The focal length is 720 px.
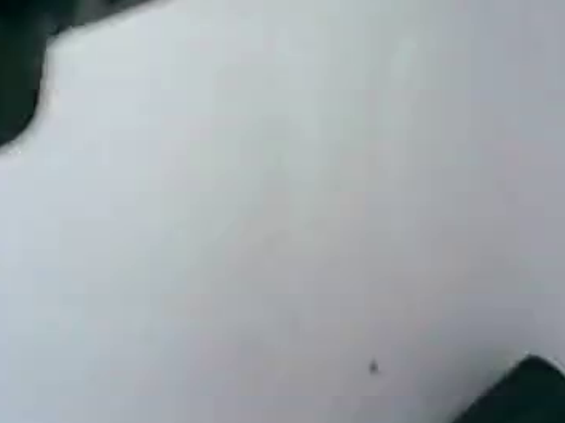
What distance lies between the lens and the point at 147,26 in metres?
0.291

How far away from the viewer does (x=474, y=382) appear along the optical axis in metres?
0.264

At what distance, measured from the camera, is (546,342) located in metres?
0.265

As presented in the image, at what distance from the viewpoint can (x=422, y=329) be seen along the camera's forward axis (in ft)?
0.880
